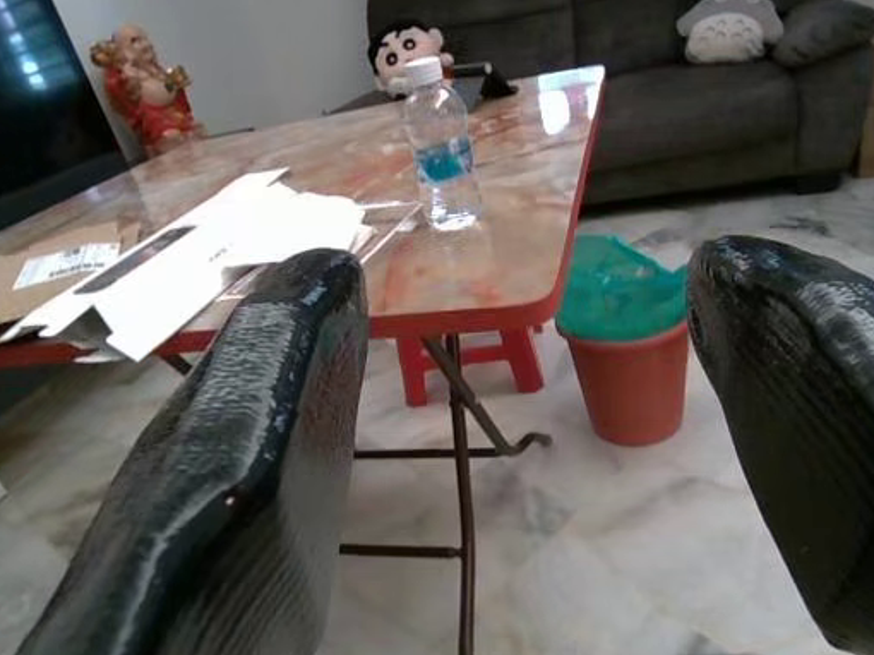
grip width for the bottle ... 4.4 cm.
longest extent of the bottle ... 13.3 cm.
